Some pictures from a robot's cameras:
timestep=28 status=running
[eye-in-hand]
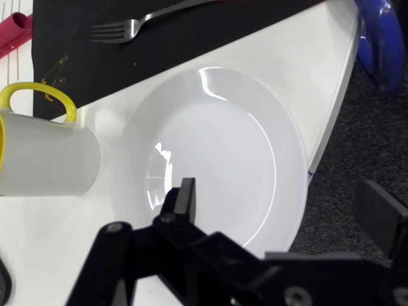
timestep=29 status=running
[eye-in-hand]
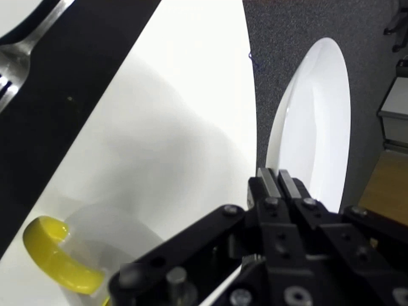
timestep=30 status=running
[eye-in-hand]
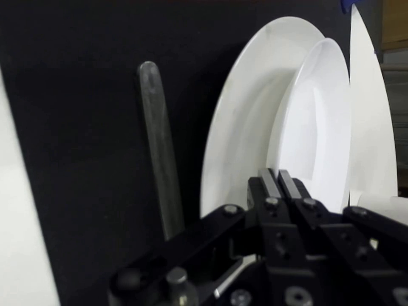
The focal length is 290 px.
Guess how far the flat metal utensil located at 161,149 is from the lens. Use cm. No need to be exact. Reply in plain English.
Around 16 centimetres.
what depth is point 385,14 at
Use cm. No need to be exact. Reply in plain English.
The depth is 311 centimetres.
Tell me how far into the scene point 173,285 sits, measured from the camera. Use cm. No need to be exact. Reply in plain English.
Approximately 8 centimetres.
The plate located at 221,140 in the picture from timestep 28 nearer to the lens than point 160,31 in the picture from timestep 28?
yes
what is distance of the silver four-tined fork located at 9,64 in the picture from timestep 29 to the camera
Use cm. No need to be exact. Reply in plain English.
That's 20 centimetres.
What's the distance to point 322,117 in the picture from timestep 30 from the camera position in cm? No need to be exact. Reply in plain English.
The depth is 28 centimetres.
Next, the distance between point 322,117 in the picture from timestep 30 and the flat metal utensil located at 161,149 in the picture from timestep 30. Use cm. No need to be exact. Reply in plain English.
About 18 centimetres apart.
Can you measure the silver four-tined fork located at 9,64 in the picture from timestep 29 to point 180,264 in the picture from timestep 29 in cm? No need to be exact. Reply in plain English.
I'd say 18 centimetres.
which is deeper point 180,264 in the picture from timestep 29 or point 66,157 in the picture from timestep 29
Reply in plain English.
Point 66,157 in the picture from timestep 29.
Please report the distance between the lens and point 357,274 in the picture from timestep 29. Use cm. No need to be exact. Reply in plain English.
Looks like 8 centimetres.
